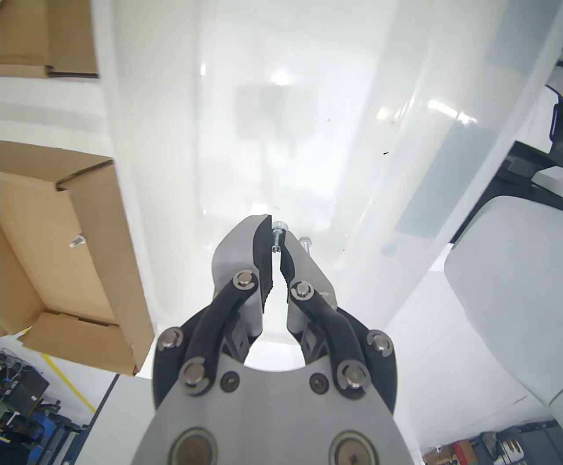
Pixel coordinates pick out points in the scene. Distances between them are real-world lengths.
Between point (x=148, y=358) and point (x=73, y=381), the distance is 2998 millimetres.
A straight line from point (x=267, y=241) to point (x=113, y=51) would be 199 millimetres long.
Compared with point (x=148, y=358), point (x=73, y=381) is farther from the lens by 1733 millimetres.
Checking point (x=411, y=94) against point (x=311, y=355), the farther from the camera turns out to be point (x=411, y=94).
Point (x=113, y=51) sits 154 millimetres from the camera.
